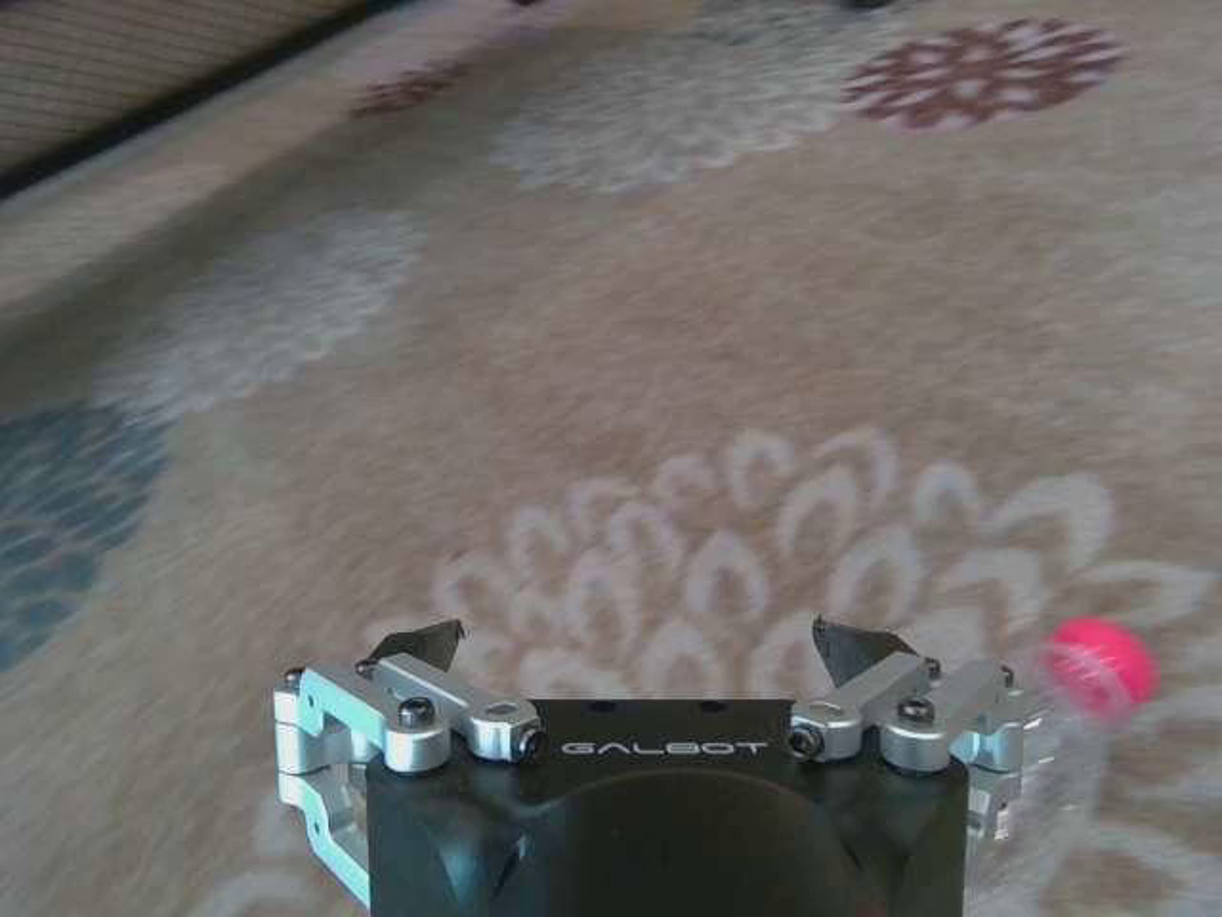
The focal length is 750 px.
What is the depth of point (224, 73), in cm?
147.0
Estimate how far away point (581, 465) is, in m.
0.440
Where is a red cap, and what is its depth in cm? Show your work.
Position in the image: (1102, 669)
Opposite edges: (1070, 696), (1132, 634)
Span in the image = √((1132 − 1070)² + (696 − 634)²) = 88 px
Real span ≈ 2.9 cm
Depth = focal length × real span ÷ span in the image = 750 × 2.9 ÷ 88 = 24.7 cm
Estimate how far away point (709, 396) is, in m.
0.451
